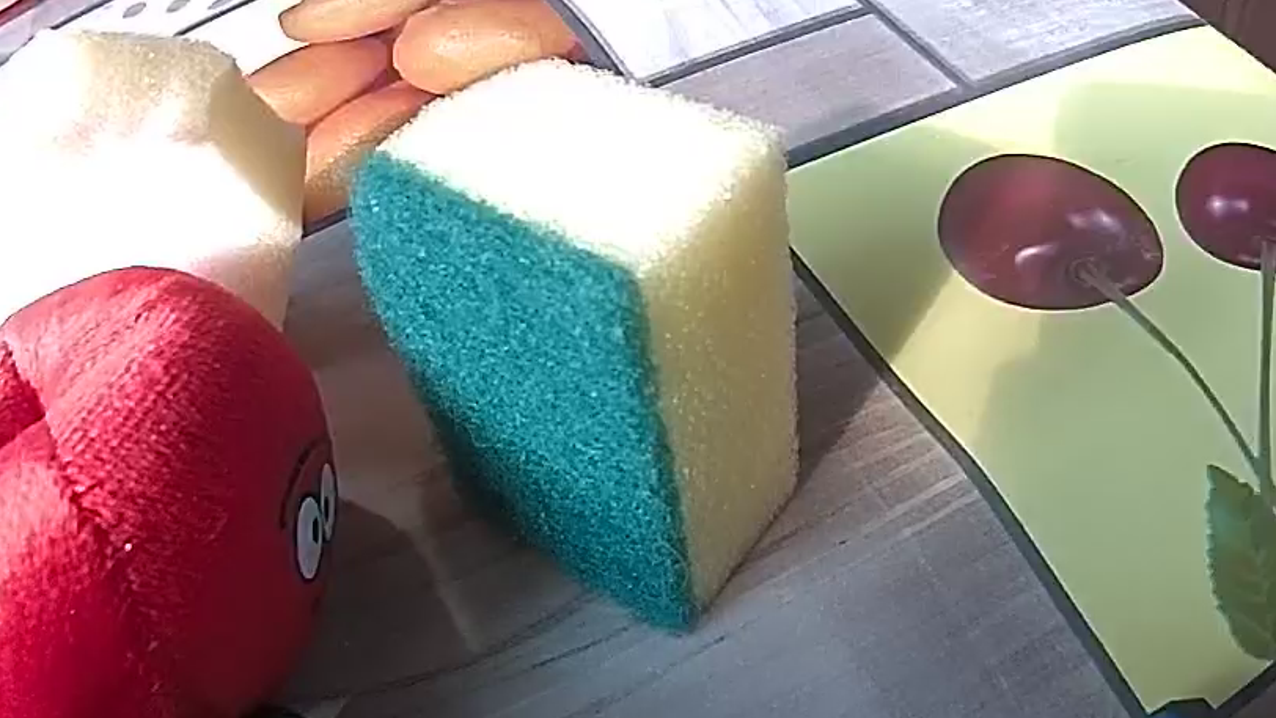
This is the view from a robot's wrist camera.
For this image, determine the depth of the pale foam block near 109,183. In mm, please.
about 103 mm
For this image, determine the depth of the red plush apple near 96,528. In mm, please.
about 80 mm
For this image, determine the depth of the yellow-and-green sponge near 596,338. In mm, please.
about 86 mm
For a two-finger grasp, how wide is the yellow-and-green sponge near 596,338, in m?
about 0.047 m
